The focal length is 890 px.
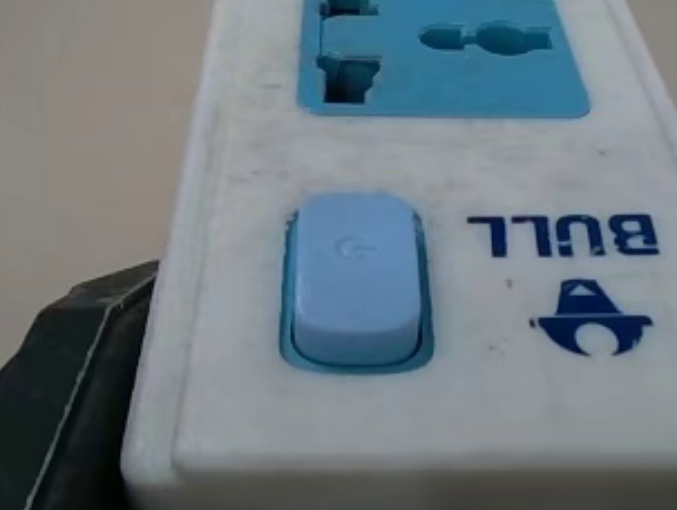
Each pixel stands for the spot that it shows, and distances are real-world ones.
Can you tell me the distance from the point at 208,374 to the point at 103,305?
0.01 meters

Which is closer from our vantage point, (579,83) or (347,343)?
(347,343)

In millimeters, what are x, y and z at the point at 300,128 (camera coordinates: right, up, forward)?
(-4, 12, 86)

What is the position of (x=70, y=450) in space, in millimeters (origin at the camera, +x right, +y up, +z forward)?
(-18, -13, 62)

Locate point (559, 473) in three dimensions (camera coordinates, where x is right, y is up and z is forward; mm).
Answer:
(16, -15, 63)

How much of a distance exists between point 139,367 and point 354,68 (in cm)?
4.3

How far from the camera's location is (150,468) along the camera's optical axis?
63mm

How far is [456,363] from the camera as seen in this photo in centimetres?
6.7

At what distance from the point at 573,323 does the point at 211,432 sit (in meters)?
0.03

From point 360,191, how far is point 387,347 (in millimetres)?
18

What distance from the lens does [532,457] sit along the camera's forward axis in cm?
6.3

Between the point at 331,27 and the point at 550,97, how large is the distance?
2.6 cm

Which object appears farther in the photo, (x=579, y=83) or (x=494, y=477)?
(x=579, y=83)

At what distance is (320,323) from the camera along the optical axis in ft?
0.22

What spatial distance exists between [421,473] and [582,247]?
0.03 meters

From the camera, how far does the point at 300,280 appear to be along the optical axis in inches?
2.71

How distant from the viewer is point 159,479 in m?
0.06

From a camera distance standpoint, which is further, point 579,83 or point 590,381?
point 579,83

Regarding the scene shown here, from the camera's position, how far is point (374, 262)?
70 mm

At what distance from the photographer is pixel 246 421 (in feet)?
0.21

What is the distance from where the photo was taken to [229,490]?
0.06m
